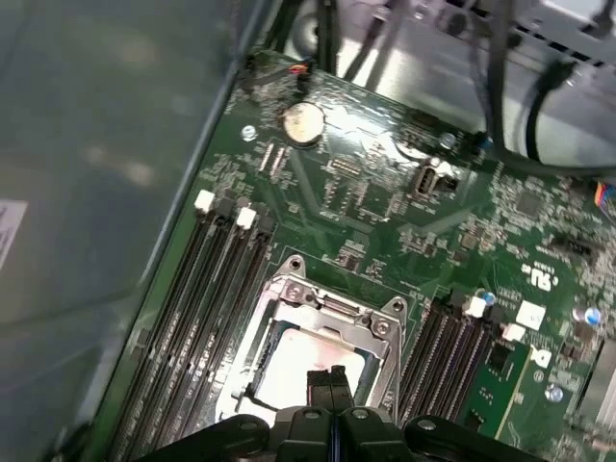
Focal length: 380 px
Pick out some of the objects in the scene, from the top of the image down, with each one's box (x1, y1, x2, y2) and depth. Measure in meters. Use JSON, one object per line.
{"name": "black cable", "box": [486, 0, 616, 177], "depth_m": 0.181}
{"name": "black cable", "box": [344, 0, 398, 81], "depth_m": 0.210}
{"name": "black cable", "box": [317, 0, 339, 75], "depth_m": 0.202}
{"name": "black cable", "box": [274, 0, 302, 53], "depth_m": 0.209}
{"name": "black cable", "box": [264, 0, 290, 48], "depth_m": 0.207}
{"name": "black cable", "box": [469, 12, 492, 133], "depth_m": 0.207}
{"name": "green motherboard", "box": [84, 53, 616, 462], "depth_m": 0.195}
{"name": "black cable", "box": [526, 62, 577, 162], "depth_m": 0.205}
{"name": "black RAM slot", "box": [110, 214, 214, 460], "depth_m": 0.186}
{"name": "black RAM slot", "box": [126, 218, 239, 460], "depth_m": 0.186}
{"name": "black RAM slot", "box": [181, 235, 269, 436], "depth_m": 0.189}
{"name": "black RAM slot", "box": [151, 235, 249, 449], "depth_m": 0.188}
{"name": "silver CPU socket", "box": [217, 255, 407, 424], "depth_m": 0.186}

